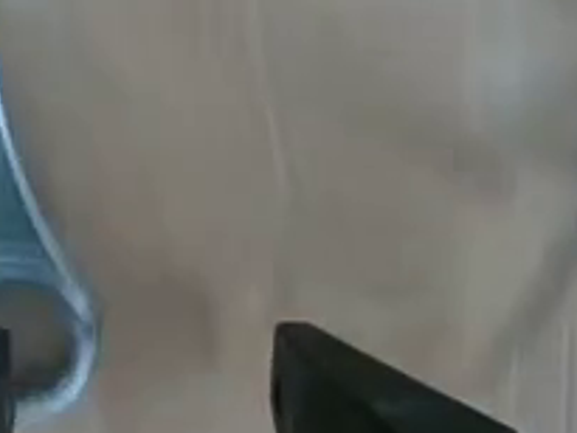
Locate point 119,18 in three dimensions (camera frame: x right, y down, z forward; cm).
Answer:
(-2.0, -2.4, 10.8)

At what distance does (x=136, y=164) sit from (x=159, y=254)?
0.01 meters

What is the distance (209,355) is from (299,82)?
3.6 cm

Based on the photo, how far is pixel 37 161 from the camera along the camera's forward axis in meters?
0.11

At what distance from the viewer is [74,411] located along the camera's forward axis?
0.390 feet

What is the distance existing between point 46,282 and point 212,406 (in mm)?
27

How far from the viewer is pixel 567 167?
0.374 ft

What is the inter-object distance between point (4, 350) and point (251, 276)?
0.03 m

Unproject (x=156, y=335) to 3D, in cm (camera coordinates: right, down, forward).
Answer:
(-1.7, 1.5, 11.7)

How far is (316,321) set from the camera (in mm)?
117

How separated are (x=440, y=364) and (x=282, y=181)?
0.03 meters

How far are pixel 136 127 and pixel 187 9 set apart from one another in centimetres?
1.5

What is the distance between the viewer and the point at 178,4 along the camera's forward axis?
0.11 m

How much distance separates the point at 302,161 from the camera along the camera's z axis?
0.369 ft

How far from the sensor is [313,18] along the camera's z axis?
109 mm

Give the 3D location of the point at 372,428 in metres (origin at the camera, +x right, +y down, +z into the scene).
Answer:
(0.007, 0.018, 0.082)

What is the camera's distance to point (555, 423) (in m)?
0.12

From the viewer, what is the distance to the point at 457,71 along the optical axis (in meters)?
0.11
